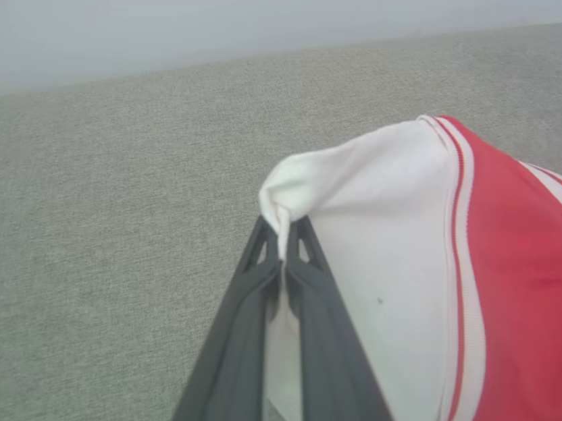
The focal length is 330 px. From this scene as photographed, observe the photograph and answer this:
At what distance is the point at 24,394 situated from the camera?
179 millimetres

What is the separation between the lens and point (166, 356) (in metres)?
0.186

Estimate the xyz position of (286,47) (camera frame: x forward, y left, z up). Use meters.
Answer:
(0.519, -0.009, 0.264)

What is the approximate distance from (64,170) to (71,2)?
293 mm

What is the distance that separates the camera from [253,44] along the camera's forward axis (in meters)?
0.506

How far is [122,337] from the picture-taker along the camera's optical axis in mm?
192

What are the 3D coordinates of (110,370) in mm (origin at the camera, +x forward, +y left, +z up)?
(184, 92, -86)

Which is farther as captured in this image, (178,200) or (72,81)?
(72,81)

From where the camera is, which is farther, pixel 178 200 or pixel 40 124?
pixel 40 124

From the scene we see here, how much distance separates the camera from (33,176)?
261 millimetres

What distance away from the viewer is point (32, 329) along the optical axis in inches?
7.73

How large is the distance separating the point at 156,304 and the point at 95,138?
16.5 cm

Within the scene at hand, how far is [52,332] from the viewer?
0.640 feet

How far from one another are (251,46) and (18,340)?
46.9 centimetres

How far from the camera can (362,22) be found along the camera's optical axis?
51.0 cm

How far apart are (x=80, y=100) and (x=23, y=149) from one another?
0.074 m

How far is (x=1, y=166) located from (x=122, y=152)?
9.9 centimetres

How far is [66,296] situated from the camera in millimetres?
206

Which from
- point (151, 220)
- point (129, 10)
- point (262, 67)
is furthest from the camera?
point (129, 10)

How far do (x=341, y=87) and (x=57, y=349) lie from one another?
296mm

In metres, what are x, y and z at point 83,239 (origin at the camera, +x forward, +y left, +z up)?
(0.226, 0.132, -0.019)

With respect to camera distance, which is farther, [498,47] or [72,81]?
[72,81]

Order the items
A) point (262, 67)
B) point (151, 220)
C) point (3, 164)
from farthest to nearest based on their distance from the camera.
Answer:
point (262, 67)
point (3, 164)
point (151, 220)
